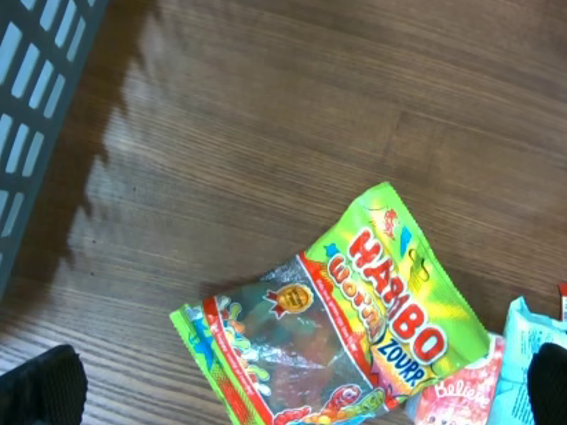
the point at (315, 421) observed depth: 28 cm
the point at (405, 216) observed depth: 29 cm
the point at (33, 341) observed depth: 31 cm
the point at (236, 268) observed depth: 32 cm
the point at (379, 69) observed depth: 34 cm
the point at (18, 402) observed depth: 8 cm
